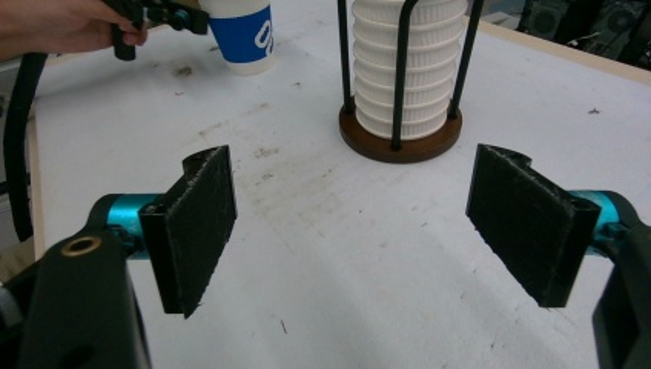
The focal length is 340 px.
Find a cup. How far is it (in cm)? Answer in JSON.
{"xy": [240, 17], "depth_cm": 34.4}
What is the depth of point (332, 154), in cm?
28.4
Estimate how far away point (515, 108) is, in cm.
30.7
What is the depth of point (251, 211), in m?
0.25
